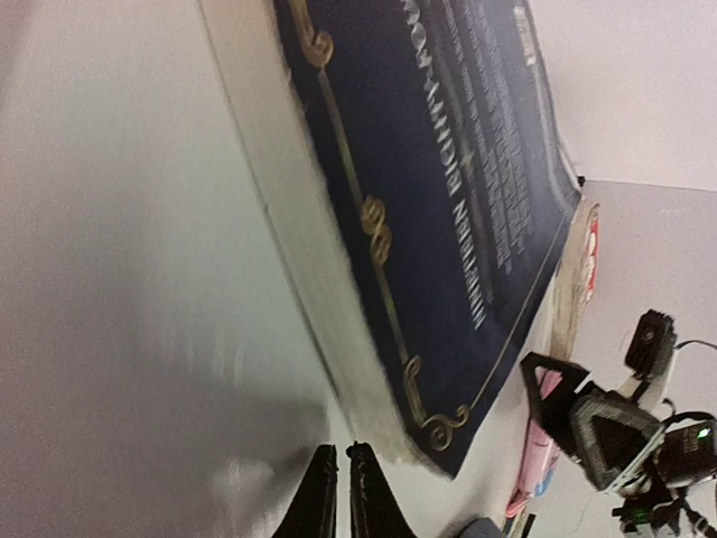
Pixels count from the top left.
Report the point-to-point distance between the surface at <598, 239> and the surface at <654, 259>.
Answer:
12.4 cm
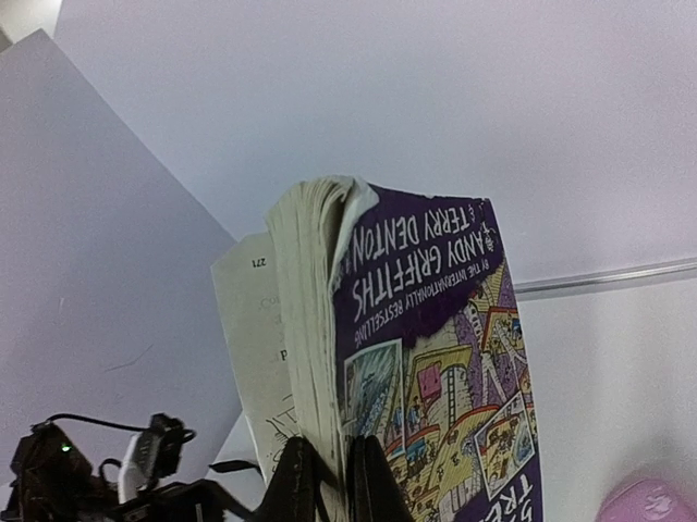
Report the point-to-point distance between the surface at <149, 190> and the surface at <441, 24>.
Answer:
67.2 cm
